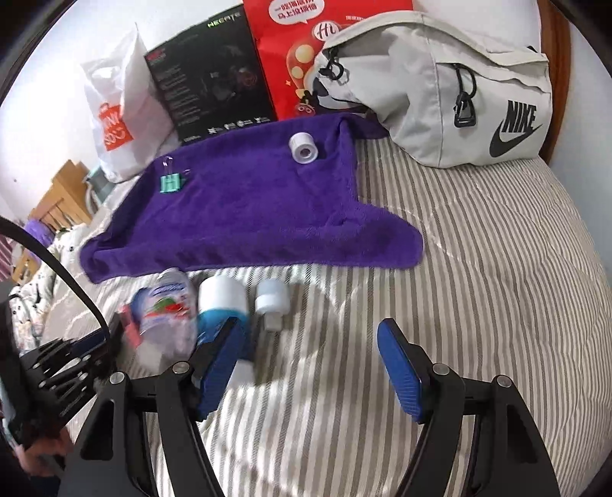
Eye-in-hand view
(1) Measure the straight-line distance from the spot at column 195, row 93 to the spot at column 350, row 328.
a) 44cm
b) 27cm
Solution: a) 44cm
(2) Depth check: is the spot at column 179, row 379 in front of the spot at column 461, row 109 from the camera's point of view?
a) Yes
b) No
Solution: a) Yes
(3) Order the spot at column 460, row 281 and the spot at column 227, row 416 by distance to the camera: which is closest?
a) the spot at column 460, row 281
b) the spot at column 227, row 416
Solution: b) the spot at column 227, row 416
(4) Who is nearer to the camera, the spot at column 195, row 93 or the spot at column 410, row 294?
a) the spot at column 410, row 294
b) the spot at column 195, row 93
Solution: a) the spot at column 410, row 294
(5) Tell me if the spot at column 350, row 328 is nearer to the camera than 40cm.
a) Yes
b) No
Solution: a) Yes
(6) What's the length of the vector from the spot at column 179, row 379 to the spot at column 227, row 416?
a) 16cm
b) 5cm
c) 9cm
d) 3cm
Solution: c) 9cm
